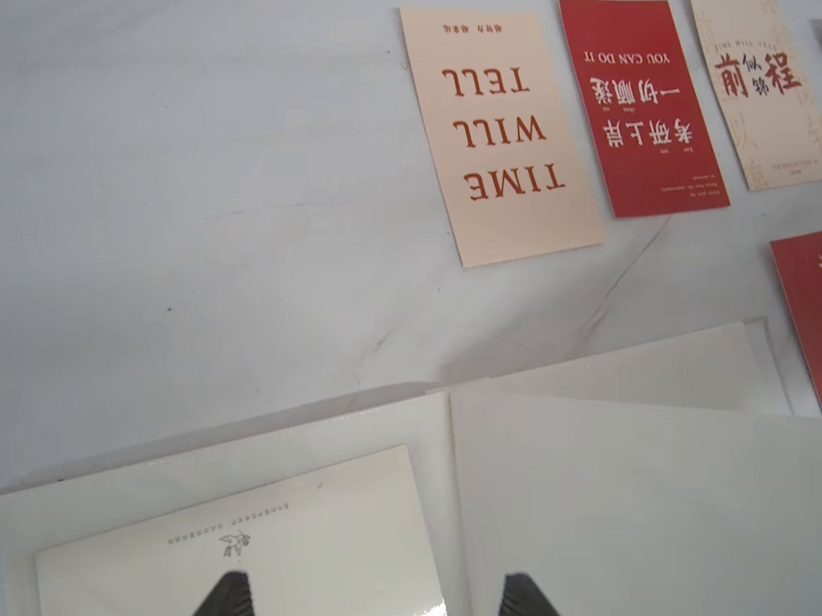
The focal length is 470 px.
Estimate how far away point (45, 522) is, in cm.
17.2
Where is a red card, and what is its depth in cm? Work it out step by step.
Location: (645, 117)
Edge pixels: (613, 0), (673, 212)
Apparent size = √((673 − 613)² + (212 − 0)²) = 220 px
Physical size ≈ 14.0 cm
Distance = focal length × physical size / apparent size = 470 × 14.0 / 220 = 29.9 cm
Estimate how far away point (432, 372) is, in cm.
22.7
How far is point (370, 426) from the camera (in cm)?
20.6
